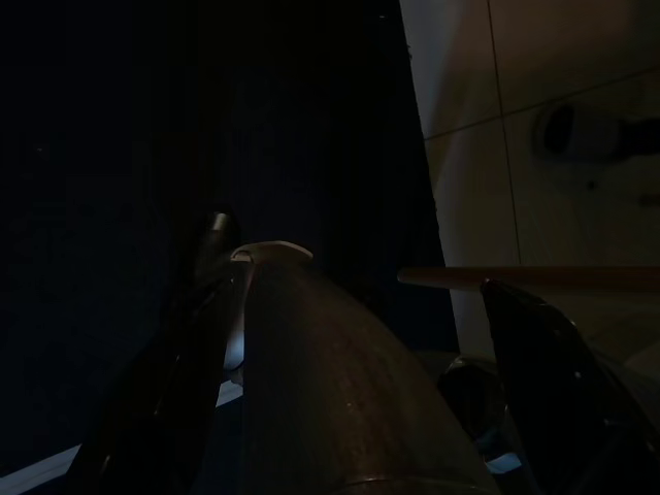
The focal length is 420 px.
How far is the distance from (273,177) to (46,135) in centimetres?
28.5

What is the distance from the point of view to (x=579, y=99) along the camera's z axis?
0.86 m

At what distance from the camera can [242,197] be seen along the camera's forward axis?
0.61 meters

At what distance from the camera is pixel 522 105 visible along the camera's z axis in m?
0.80

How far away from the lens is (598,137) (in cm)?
84.1

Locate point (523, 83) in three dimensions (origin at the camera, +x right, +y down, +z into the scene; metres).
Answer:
(0.359, -0.310, 0.792)

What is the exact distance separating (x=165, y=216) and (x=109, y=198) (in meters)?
0.07

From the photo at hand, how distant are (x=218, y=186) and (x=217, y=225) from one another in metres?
0.06

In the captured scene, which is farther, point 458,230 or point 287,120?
point 458,230

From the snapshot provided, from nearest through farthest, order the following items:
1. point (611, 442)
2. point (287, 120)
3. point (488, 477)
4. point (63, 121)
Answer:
1. point (611, 442)
2. point (488, 477)
3. point (63, 121)
4. point (287, 120)

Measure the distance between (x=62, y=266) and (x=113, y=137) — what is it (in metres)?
0.18

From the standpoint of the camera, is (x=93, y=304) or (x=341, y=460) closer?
(x=341, y=460)

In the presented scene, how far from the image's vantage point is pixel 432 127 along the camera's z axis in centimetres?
71.6

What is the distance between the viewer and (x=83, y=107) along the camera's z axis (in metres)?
0.52

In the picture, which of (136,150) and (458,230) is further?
(458,230)

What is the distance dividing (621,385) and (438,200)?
0.69 metres

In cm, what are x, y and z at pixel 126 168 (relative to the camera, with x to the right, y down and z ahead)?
(-26.9, -10.1, 54.4)

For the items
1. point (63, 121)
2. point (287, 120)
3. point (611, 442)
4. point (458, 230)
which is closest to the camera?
point (611, 442)

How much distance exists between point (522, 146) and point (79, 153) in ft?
2.48

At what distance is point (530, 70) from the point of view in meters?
0.80

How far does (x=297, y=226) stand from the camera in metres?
0.65

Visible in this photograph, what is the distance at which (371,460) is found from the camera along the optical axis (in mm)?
92

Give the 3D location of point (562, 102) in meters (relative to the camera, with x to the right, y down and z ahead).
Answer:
(0.456, -0.287, 0.833)
